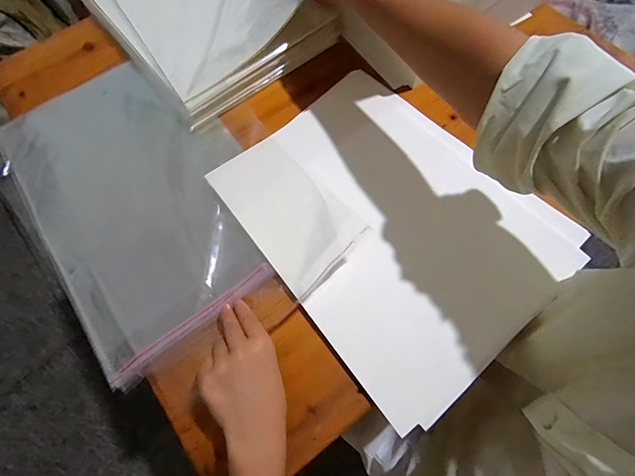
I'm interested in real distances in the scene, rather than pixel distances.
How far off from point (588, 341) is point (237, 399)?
29.2 cm

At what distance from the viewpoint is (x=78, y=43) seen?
23.16 inches

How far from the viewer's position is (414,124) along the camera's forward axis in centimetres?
46.7

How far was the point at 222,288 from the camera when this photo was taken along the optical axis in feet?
1.34

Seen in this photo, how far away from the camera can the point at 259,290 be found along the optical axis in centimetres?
39.4

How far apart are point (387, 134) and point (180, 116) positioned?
11.54 inches

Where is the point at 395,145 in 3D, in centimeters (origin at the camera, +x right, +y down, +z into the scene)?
(10.4, -12.2, 45.5)

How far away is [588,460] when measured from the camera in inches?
9.01

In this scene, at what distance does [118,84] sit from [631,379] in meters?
0.69

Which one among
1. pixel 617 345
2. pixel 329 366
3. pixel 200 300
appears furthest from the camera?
pixel 200 300

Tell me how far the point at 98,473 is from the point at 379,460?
3.255 ft

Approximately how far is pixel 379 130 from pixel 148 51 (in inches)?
14.87

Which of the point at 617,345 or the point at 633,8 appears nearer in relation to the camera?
the point at 617,345

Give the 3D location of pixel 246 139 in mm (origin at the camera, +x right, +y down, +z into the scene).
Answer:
(-99, -138, 481)

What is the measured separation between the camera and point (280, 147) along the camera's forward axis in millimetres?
461

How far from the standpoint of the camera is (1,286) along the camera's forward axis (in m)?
1.29

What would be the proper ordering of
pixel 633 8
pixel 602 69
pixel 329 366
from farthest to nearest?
pixel 633 8 → pixel 329 366 → pixel 602 69

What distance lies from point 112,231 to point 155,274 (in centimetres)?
9.4

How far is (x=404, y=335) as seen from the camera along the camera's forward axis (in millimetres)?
370

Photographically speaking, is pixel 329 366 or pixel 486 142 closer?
pixel 486 142

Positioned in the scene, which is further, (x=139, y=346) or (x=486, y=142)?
(x=139, y=346)

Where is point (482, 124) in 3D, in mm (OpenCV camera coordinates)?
(130, -90, 271)

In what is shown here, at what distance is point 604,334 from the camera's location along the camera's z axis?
26.3 centimetres
